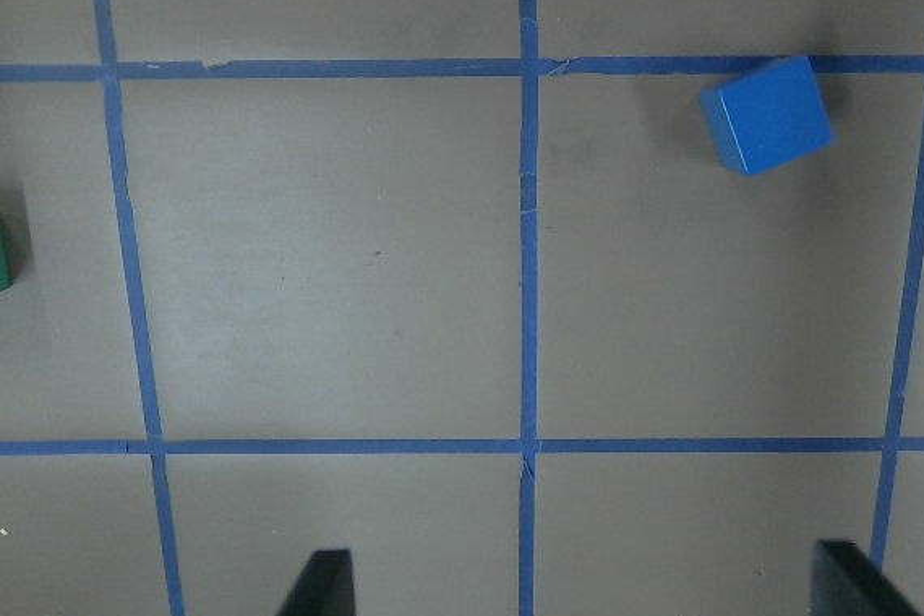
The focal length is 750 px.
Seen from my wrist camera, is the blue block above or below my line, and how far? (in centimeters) Up: 12.0 cm.
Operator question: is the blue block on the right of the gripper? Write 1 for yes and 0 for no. 1
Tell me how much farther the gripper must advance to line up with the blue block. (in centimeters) 25.0 cm.
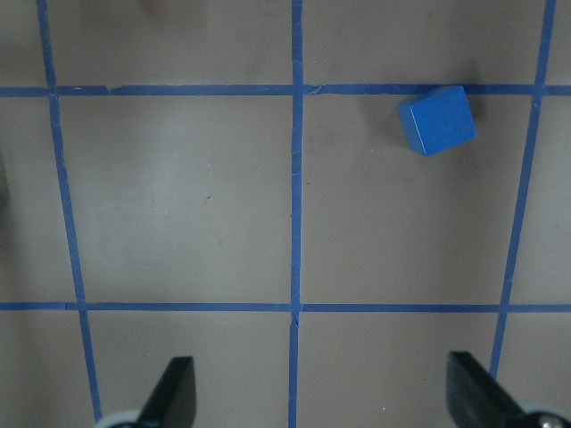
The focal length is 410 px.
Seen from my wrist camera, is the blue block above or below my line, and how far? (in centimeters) Up: 11.7 cm.
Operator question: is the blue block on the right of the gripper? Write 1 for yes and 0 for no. 1
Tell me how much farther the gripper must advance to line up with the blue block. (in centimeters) 22.2 cm.
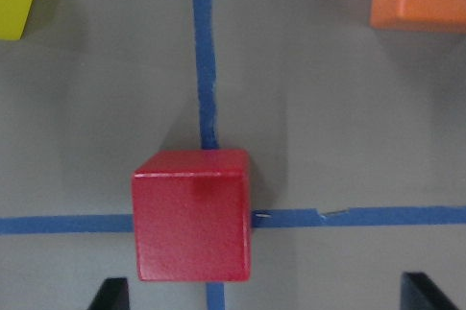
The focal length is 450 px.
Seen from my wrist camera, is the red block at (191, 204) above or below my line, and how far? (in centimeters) Up: 2.0 cm.
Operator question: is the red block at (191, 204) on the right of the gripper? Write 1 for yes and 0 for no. 0
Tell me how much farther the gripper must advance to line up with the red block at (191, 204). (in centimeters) 3.1 cm.
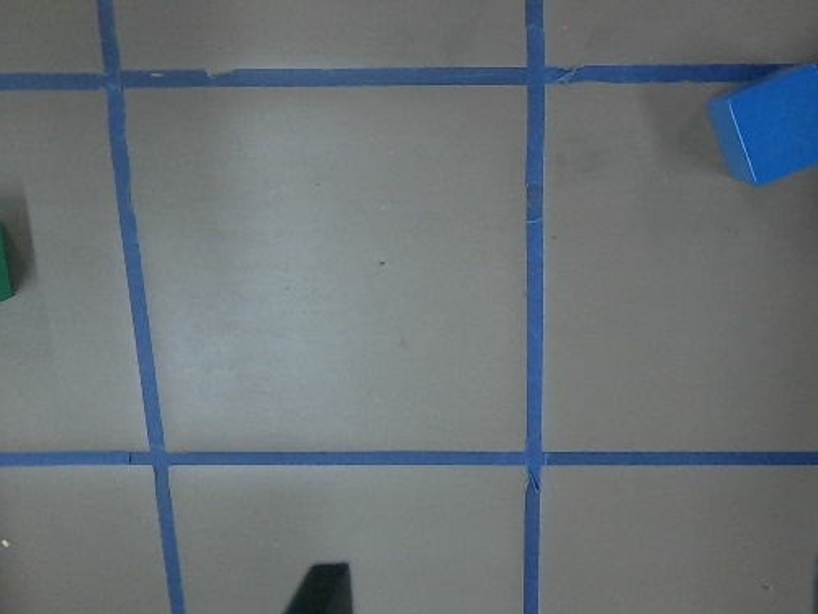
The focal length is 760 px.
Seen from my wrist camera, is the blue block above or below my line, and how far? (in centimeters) Up: 12.2 cm.
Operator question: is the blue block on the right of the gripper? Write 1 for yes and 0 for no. 1
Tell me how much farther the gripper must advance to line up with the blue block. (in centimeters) 24.8 cm.
